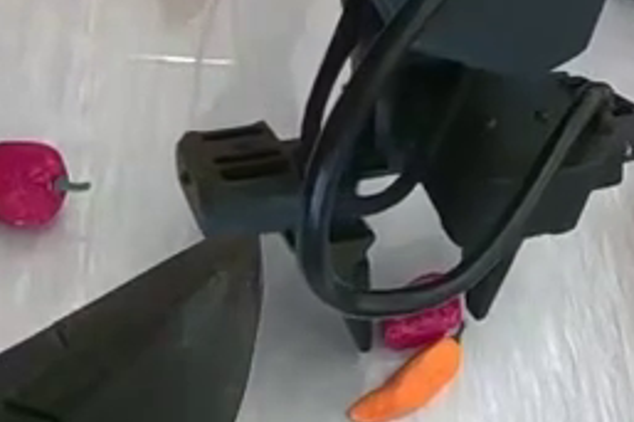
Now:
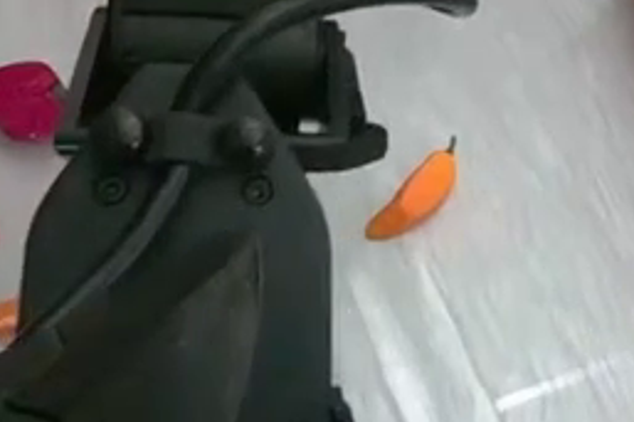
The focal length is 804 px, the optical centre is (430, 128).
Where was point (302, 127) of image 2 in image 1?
moved
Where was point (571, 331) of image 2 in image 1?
out of view
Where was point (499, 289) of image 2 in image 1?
out of view
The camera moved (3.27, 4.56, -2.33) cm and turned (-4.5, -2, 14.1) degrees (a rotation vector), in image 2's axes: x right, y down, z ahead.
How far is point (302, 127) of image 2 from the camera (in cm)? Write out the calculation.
In image 1: it moved, so can't triangulate
Estimated depth ≈ 22.9 cm
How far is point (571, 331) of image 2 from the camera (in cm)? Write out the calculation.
In image 1: out of view, so can't triangulate
Estimated depth ≈ 34.5 cm
